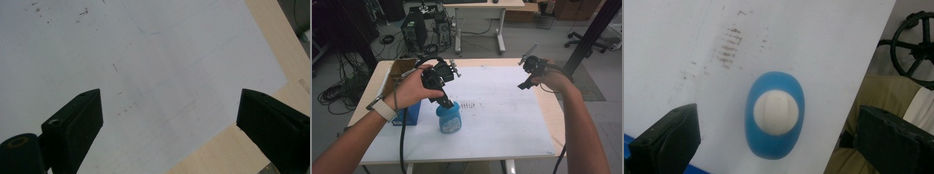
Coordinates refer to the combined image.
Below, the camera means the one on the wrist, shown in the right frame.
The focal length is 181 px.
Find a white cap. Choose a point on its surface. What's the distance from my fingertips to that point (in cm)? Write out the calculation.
Where the fingertips would meet: at (773, 111), depth ≈ 11.4 cm
White cap: at (776, 112), depth ≈ 12.6 cm
Forward = object depth − fingertip depth = 12.6 − 11.4 = 1.2 cm
Right of the fingertips ≈ 0.3 cm
Down from the fingertips ≈ 0.1 cm
Distance = √(forward² + right² + down²) = √(1.2² + 0.3² + 0.1²) = 1.2 cm
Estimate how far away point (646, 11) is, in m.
0.331
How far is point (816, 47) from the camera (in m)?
0.314
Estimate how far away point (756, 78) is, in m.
0.320
